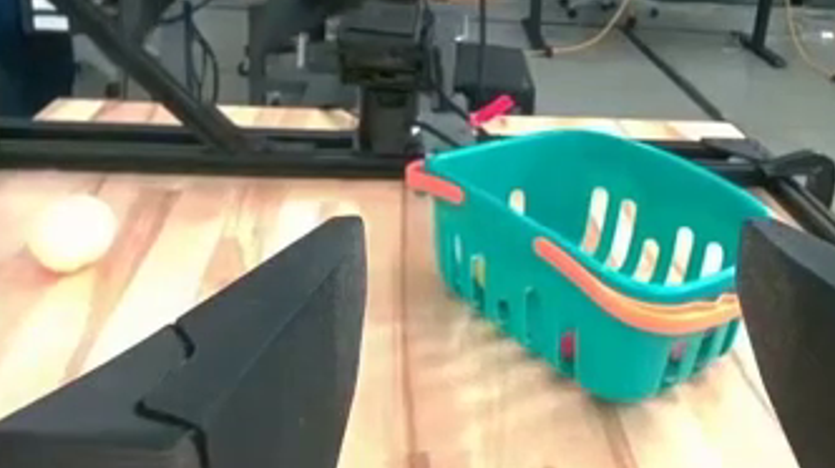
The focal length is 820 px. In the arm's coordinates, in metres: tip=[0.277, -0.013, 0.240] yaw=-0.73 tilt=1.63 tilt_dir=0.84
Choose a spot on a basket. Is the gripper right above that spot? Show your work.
Basket: pixel (587, 300)
Where the gripper would land: below the picture
Error right in the picture ≈ 0.050 m
Error up in the picture ≈ 0.296 m
Picture right, in the arm's axes = (cos(yaw), sin(yaw)) = (cos(-0.73), sin(-0.73)) = (0.745, -0.667)
Picture up, in the arm's axes = (-sin(yaw), cos(yaw)) = (0.667, 0.745)
Move = error right * picture right + error up * picture up = 0.050 * (0.745, -0.667) + 0.296 * (0.667, 0.745) = (0.235, 0.187) m
Goal = tip + move = (0.277, -0.013) + (0.235, 0.187) = (0.512, 0.174) m
Length of the move = sqrt(0.235^2 + 0.187^2) = 0.300 m
Lined up (within 0.02 m)? 0.300 >= 0.02, so no
